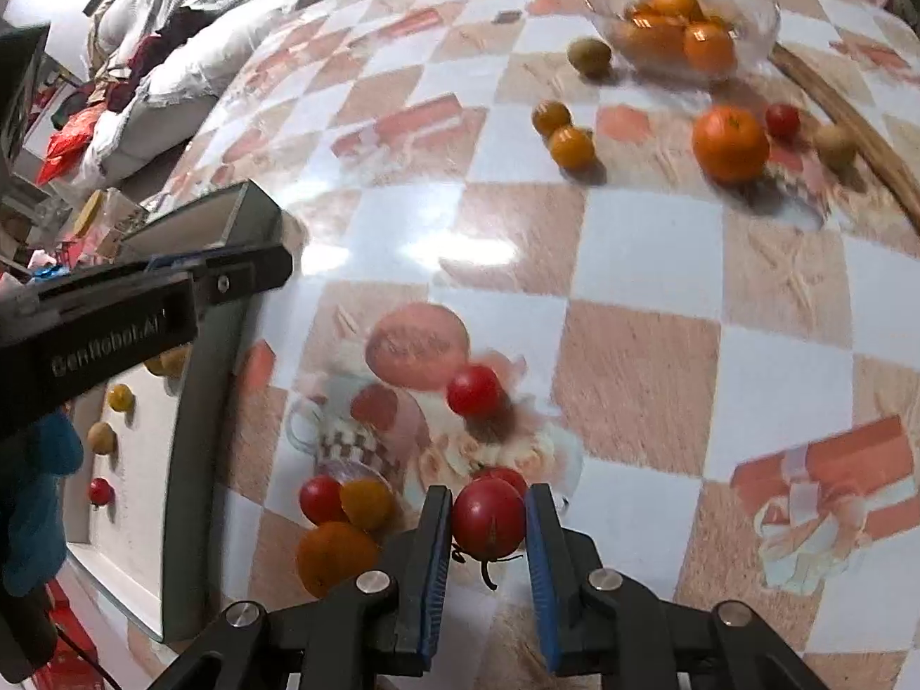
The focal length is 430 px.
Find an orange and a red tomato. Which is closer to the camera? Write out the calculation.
Orange: pixel (728, 137), depth ~ 14.4 cm
Red tomato: pixel (490, 521), depth ~ 11.1 cm
Comparison: 11.1 < 14.4
Answer: red tomato
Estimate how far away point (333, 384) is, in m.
0.202
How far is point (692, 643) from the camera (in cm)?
6.3
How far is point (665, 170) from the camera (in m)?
0.179
